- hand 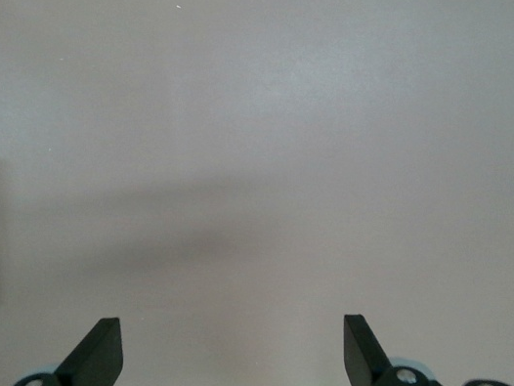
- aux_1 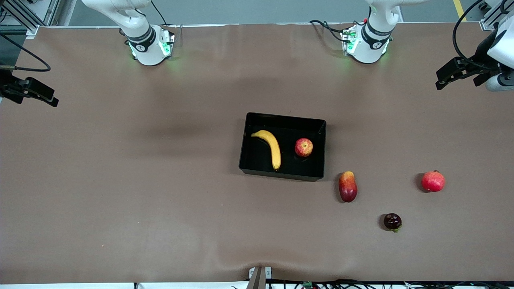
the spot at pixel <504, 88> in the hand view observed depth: 58.8 cm.
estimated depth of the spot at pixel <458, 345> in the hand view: 66.9 cm.
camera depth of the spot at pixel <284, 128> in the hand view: 60.2 cm.
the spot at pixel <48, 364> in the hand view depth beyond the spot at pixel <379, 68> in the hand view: 9.2 cm.
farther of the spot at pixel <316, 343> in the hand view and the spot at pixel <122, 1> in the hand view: The spot at pixel <316, 343> in the hand view.
